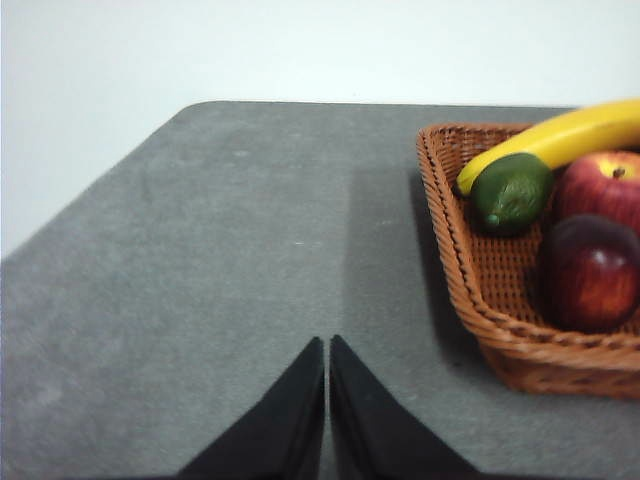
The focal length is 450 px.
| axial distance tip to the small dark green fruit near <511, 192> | 22.3 centimetres |
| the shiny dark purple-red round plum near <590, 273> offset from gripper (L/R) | Right: 14.3 centimetres |
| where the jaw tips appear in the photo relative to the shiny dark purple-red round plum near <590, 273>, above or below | Below |
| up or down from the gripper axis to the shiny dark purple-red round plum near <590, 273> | Down |
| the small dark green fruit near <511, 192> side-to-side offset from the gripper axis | Right: 13.5 centimetres |
